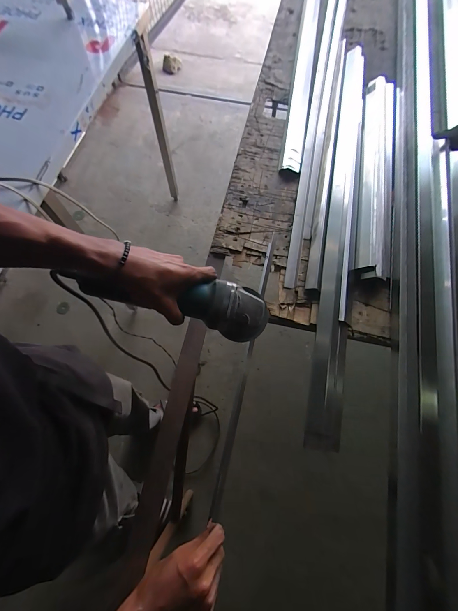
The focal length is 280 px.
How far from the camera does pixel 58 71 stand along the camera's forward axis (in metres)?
0.964

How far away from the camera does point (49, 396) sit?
14.90 inches

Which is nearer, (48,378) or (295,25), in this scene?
(48,378)

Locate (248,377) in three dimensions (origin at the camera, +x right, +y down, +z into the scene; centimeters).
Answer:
(9.0, 32.2, 126.9)

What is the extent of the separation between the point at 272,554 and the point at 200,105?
256.2 cm

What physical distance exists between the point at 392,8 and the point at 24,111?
120.4cm

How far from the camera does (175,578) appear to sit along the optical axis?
34.8cm

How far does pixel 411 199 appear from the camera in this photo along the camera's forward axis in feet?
2.146

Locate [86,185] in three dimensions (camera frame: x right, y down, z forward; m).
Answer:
(-0.849, -0.715, 1.679)

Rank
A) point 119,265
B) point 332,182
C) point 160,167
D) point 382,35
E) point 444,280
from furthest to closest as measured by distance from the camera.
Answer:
point 160,167
point 382,35
point 332,182
point 444,280
point 119,265

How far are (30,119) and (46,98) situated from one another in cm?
8.0

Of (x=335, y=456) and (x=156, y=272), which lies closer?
(x=156, y=272)

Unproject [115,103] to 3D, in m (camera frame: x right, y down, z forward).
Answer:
(-0.814, -1.448, 2.024)

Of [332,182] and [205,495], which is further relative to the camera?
[205,495]

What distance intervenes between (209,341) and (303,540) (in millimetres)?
843

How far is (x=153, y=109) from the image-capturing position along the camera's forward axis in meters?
1.176

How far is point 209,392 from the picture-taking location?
126.2 centimetres

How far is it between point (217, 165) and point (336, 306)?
4.767 ft

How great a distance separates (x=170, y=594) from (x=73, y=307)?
1347 mm

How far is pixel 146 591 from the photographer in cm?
34.4

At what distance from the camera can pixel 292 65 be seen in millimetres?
829

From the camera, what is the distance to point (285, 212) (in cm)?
64.4

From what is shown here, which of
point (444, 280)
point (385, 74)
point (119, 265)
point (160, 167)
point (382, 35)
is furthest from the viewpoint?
point (160, 167)
